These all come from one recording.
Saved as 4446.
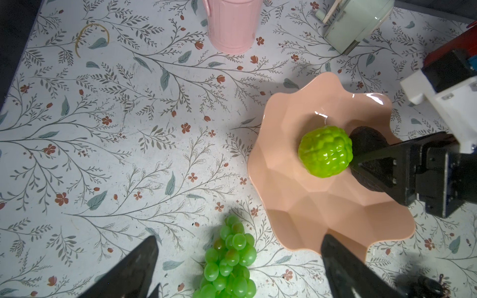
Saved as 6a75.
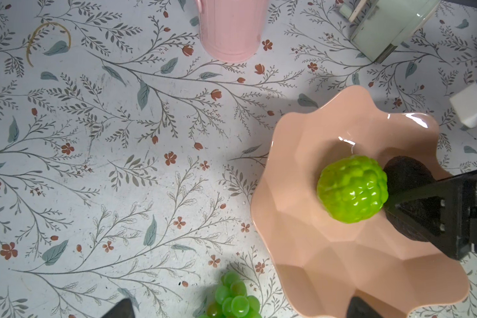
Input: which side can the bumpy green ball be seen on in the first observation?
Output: Right.
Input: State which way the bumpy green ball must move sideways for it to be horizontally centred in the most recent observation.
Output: Left.
